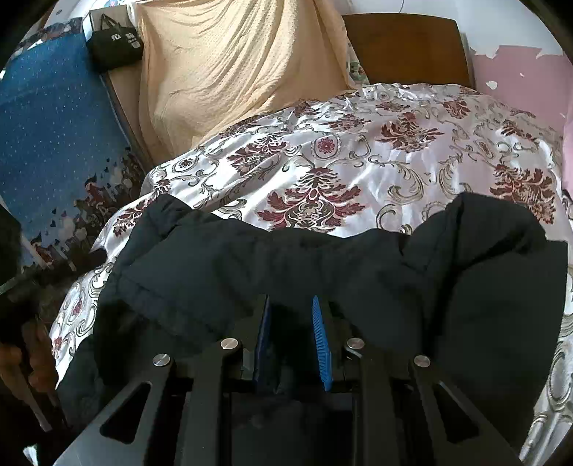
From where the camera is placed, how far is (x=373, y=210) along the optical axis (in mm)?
293

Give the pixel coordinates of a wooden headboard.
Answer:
(408, 47)

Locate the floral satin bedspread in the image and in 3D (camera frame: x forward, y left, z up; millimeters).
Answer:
(397, 142), at (411, -235, 195)

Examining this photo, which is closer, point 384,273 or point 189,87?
point 384,273

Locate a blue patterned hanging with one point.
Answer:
(49, 142)

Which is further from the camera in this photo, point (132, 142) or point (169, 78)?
point (132, 142)

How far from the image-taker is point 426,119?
45.7cm

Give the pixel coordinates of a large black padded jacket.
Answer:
(360,267)

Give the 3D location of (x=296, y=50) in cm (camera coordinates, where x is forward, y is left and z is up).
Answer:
(79.4, -4.6, 85.1)

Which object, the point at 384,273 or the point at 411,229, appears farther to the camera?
the point at 411,229

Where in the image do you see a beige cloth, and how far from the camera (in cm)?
(232,69), 84.0 cm

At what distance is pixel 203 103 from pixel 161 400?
1105 millimetres

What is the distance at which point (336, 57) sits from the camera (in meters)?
0.961

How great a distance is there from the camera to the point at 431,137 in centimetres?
38.3

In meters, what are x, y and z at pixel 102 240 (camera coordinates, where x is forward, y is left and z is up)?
(0.410, 0.445, -0.013)

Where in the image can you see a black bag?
(113, 45)

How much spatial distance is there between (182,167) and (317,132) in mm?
358

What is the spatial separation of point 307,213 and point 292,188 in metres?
0.069

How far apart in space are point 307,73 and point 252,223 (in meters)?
0.958

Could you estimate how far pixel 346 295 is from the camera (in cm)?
11.4

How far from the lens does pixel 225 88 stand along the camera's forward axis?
859 mm

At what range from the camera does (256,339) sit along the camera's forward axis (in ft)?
0.250

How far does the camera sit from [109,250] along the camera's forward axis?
1.204 feet
